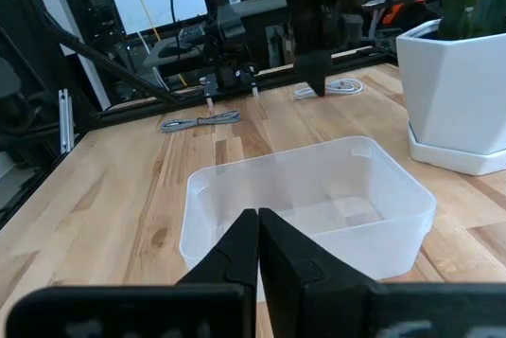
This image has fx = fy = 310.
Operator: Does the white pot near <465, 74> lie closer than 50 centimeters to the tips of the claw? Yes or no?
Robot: Yes.
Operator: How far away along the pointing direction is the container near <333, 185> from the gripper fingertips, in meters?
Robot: About 0.22 meters.
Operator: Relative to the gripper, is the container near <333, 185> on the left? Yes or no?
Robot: No.
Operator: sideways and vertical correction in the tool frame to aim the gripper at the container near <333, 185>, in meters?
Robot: Right: 0.10 meters / down: 0.08 meters.
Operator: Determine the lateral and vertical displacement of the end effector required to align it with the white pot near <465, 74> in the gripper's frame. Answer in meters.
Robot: Right: 0.21 meters / up: 0.04 meters.
